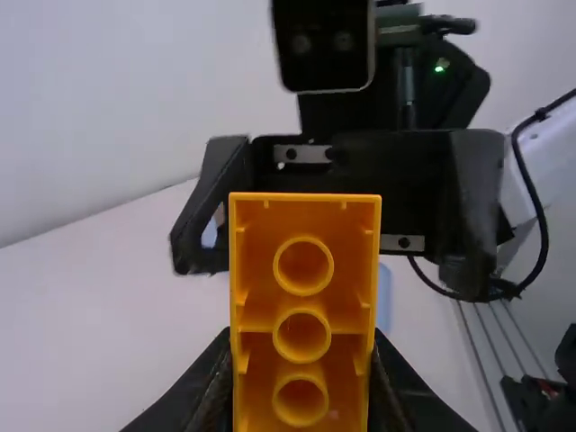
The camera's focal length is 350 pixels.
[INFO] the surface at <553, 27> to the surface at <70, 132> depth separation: 20.2 centimetres
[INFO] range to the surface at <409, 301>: 69.2 centimetres
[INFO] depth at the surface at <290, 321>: 8.9 centimetres
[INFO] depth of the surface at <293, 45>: 14.8 centimetres
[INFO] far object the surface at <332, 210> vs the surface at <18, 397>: the surface at <18, 397>
